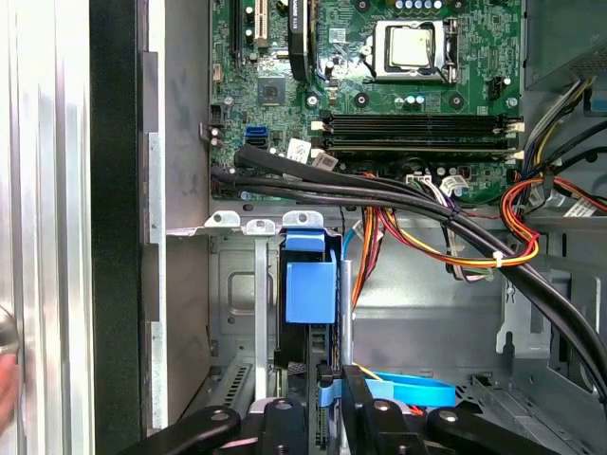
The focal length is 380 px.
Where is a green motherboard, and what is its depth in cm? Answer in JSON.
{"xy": [256, 92], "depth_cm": 29.7}
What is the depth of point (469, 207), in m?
0.300
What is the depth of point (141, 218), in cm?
14.6
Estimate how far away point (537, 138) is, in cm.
28.6
